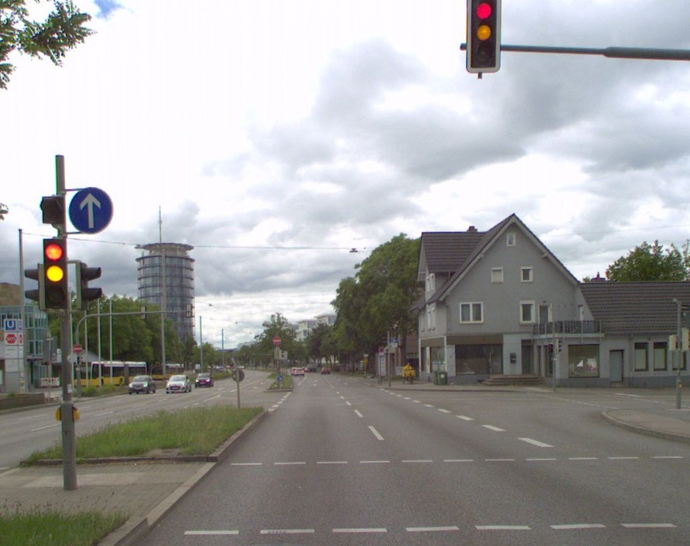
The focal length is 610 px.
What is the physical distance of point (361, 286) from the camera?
203ft

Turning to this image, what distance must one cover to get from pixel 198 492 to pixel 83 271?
314 centimetres

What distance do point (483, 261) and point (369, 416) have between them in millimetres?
28198

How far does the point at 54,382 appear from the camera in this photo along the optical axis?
6226 cm

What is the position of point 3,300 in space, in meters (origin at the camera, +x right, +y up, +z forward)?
(-37.47, -3.03, 64.76)

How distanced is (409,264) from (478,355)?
13958 millimetres

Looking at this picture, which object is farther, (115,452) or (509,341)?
(509,341)

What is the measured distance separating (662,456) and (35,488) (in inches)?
384

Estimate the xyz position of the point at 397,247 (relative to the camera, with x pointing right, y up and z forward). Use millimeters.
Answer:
(5147, 2265, 63425)

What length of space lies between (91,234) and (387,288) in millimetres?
52601

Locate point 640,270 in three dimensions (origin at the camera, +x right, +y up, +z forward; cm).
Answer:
(2453, -11, 5284)

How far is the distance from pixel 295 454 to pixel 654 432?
322 inches

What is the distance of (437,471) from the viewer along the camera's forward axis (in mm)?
8622

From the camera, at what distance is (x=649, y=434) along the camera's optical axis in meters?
13.4

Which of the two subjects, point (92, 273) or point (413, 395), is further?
point (413, 395)

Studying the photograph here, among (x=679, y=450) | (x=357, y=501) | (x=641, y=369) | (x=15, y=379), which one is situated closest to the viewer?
(x=357, y=501)

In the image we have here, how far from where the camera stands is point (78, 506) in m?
6.35

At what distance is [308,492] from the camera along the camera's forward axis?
7383 millimetres

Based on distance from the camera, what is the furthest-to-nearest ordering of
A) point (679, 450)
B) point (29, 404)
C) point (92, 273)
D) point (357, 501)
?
point (29, 404), point (679, 450), point (92, 273), point (357, 501)

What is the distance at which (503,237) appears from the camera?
148ft

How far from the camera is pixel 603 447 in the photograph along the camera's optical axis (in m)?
11.2

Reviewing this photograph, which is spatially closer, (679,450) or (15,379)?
(679,450)

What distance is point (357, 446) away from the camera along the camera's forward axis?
38.1ft
